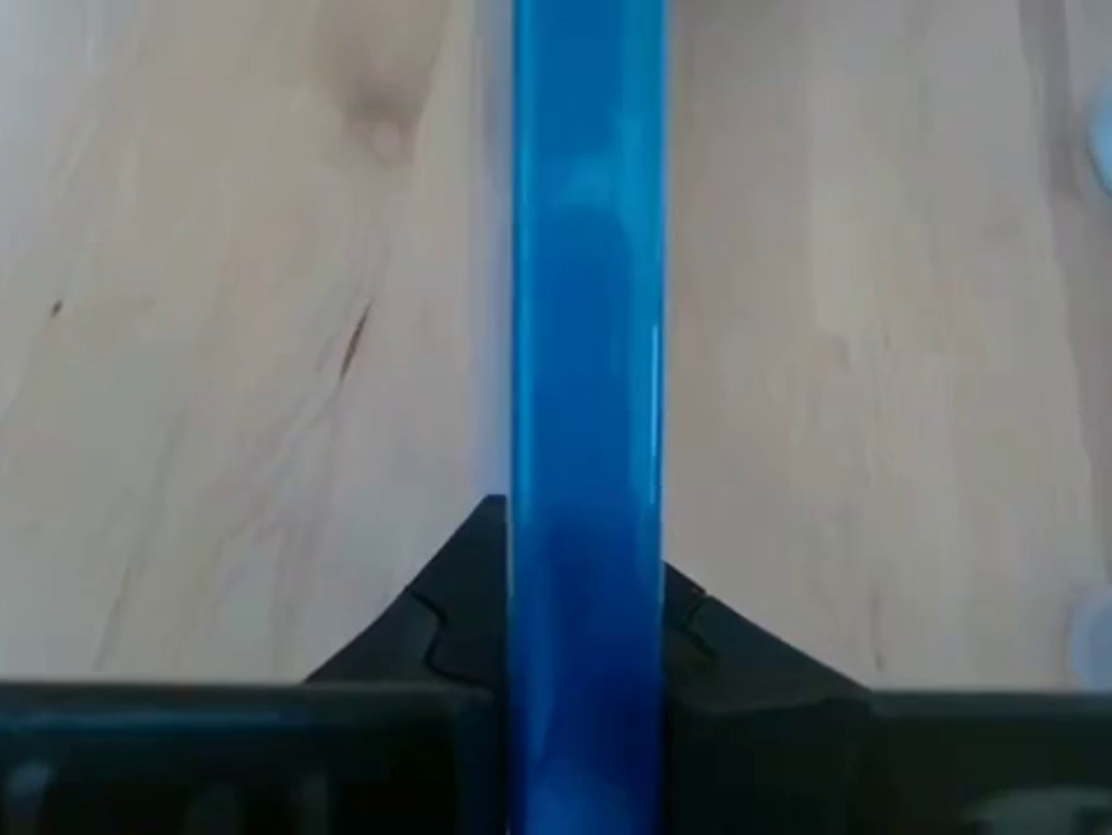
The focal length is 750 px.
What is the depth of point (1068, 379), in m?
0.232
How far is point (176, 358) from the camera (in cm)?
20.0
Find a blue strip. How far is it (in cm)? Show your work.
Position in the image: (590, 57)
Opposite edges: (512, 419), (659, 420)
Apparent span = √((659 − 512)² + (420 − 419)²) = 147 px
True span ≈ 1.1 cm
Depth = focal length × true span ÷ apparent span = 750 × 1.1 ÷ 147 = 5.6 cm
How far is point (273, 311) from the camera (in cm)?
20.8
